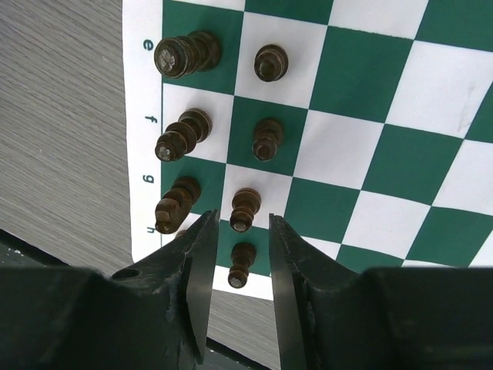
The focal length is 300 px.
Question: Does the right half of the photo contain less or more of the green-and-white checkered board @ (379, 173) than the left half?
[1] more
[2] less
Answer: [1]

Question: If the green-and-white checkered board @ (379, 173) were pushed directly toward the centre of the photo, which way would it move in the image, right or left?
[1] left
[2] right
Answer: [1]

